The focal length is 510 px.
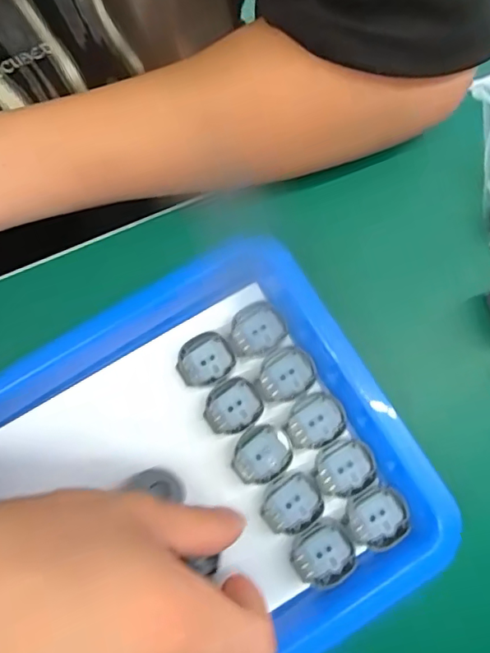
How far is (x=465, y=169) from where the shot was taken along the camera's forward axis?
0.27 meters

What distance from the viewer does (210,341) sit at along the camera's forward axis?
252mm

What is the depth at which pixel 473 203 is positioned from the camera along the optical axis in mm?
272

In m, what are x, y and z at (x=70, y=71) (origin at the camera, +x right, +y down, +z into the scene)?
(-0.090, -0.132, 0.263)

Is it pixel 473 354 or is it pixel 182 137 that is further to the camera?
pixel 473 354

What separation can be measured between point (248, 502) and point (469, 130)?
22.6cm

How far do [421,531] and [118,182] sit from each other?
8.49 inches

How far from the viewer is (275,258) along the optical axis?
246 mm

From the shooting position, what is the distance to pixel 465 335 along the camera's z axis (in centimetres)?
26.8

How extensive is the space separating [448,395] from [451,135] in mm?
139

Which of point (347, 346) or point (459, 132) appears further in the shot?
point (459, 132)

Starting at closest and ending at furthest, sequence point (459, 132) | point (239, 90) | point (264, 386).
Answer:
point (239, 90) < point (264, 386) < point (459, 132)

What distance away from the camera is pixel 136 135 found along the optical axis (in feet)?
0.79

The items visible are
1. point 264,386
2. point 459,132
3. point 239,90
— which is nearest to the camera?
point 239,90

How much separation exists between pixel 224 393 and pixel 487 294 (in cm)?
14.6

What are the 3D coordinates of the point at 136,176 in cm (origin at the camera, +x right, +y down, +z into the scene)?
(-5.4, -7.4, 25.3)

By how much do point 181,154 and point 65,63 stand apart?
8.1cm

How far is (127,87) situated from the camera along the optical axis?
230 mm

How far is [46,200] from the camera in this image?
24.8cm

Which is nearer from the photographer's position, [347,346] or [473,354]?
[347,346]

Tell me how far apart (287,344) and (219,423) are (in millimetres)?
52

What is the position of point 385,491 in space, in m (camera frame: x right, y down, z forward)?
(0.065, 0.077, 0.237)

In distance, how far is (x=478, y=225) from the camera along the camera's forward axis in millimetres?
272
